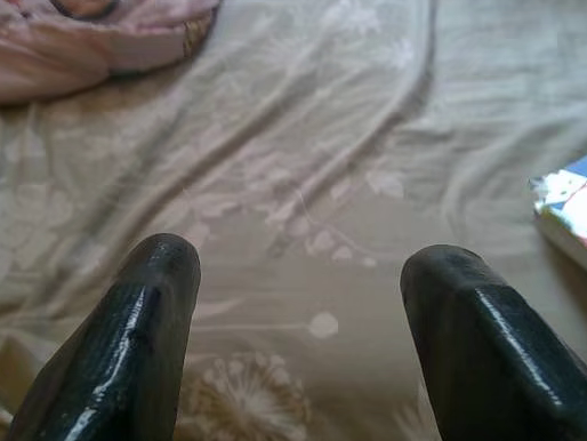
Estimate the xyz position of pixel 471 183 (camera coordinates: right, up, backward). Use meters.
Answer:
(0.157, 0.033, -0.419)

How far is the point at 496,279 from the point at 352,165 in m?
0.36

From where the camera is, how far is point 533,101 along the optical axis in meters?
0.48

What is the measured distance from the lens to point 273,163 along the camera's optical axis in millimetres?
447

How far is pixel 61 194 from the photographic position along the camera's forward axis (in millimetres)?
426

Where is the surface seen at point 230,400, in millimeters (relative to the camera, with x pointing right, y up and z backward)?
(-46, -128, -321)

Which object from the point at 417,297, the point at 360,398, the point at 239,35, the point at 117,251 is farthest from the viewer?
the point at 239,35

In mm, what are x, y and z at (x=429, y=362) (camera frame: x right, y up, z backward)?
(27, -28, -92)

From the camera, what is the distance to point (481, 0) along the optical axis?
61.7cm

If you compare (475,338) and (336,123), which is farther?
(336,123)

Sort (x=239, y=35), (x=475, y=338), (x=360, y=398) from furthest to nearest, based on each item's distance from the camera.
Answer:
1. (x=239, y=35)
2. (x=360, y=398)
3. (x=475, y=338)

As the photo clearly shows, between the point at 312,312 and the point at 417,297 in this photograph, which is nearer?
the point at 417,297

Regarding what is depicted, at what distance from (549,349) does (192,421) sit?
307 mm

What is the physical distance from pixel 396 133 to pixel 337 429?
0.28 meters

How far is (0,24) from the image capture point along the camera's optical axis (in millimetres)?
517

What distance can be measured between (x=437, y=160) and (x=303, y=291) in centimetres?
18.6

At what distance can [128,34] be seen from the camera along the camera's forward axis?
1.650 ft

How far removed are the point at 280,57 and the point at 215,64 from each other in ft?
0.26

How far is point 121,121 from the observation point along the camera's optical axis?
19.40 inches

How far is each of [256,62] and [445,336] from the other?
0.52 m

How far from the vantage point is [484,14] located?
23.46 inches

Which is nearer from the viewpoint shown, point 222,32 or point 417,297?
point 417,297

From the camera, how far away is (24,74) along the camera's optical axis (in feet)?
1.65
